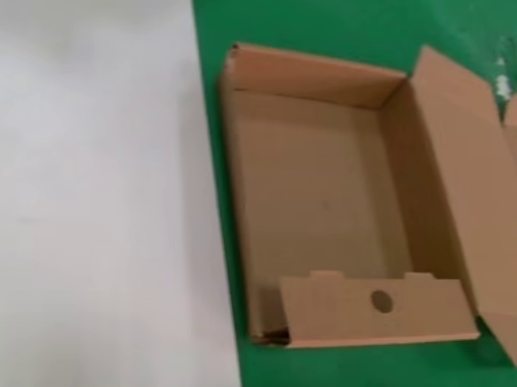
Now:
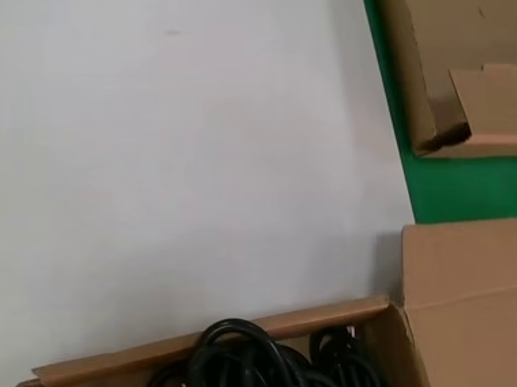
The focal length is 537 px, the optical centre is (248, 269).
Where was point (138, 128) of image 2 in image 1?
out of view
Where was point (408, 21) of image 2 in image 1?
[247, 226]
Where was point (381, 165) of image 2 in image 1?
[217, 354]
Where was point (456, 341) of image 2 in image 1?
out of view
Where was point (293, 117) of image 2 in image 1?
[136, 307]
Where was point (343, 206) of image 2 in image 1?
out of view
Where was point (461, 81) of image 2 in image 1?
[287, 288]
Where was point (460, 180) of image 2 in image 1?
[293, 365]
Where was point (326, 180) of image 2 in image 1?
[161, 370]
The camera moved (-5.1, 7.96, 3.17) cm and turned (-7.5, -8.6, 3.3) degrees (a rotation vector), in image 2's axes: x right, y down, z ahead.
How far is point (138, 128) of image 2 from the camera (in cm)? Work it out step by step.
In image 1: out of view, so can't triangulate
Depth ≈ 32.3 cm
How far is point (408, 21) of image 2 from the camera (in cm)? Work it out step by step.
In image 1: (247, 226)
Lens distortion: small
With the camera's turn undone = (247, 226) rotated by (7.5, 8.6, -3.3) degrees = (324, 151)
Shift in y = 151 − 21 = 130 px
Pixels from centre = 151 − 269 = -118 px
Depth = (focal length × move down − pixels from centre × move ahead) ÷ shift = (537 × 7.96 − (-118) × 3.17) ÷ 130 = (4274.52 − (-374.06)) ÷ 130 = 4648.58 ÷ 130 = 35.8 cm
